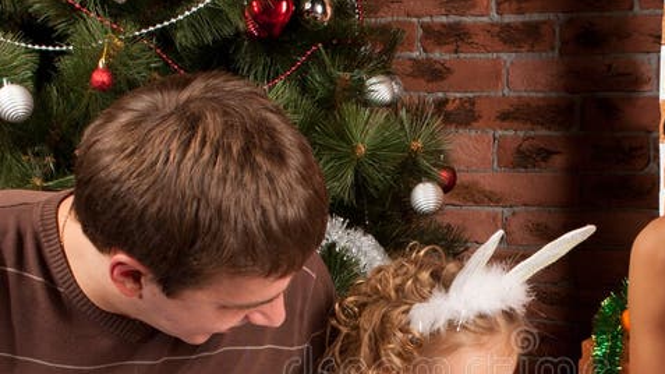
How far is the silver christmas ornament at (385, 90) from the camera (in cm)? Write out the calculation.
Endpoints: (364, 90), (401, 90)
Actual span ≈ 5.8 cm
Apparent span = 401 - 364 = 37 px
Focal length ≈ 1330 px
Depth = focal length · actual span / apparent span = 1330 · 5.8 / 37 = 208.5 cm
